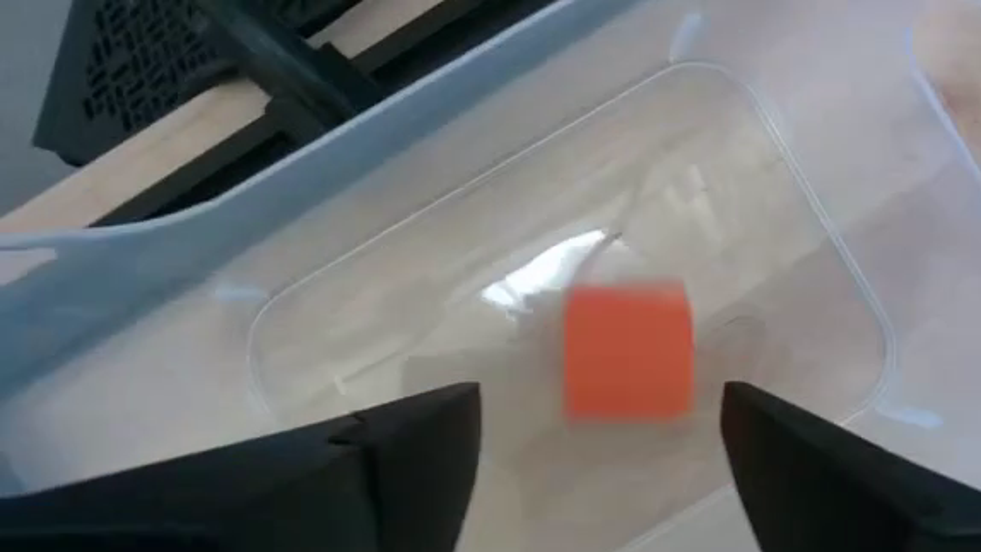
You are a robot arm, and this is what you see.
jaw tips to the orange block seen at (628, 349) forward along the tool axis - 4.2 cm.
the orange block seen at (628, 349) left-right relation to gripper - Right.
